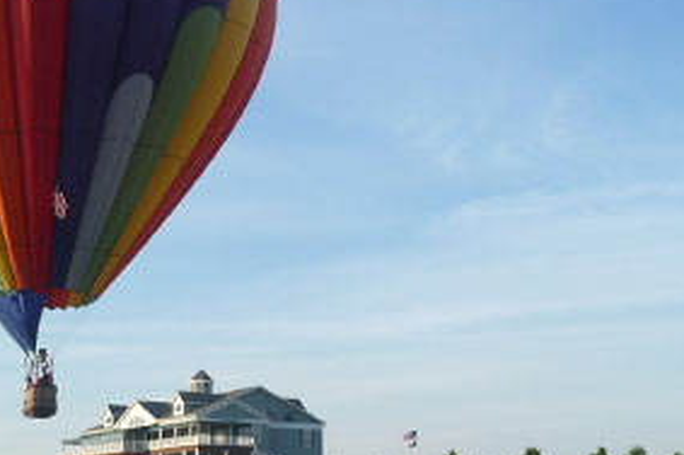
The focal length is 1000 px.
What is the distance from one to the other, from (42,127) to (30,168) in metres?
1.10

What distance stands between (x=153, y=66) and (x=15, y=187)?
459 cm

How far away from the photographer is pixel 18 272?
84.7 feet

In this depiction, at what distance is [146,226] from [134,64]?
16.6 ft

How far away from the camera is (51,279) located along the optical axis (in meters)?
26.6

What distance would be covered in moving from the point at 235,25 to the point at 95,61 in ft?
13.7

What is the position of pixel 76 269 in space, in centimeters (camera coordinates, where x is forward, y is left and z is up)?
(2669, 720, -113)

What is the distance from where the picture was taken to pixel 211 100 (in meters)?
27.3

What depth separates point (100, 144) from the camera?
25.2 meters

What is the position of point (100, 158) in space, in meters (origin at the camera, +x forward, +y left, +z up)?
(25.48, 6.19, 1.76)

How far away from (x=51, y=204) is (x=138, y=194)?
2568 millimetres

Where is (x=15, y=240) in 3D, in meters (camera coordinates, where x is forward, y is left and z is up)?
(25.26, 8.38, -0.33)

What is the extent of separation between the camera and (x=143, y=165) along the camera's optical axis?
26478 millimetres

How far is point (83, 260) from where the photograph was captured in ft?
87.5

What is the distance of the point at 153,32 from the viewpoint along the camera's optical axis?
81.9 feet

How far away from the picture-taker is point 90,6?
2411 cm

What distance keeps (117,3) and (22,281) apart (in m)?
7.64

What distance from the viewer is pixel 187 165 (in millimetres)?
27917
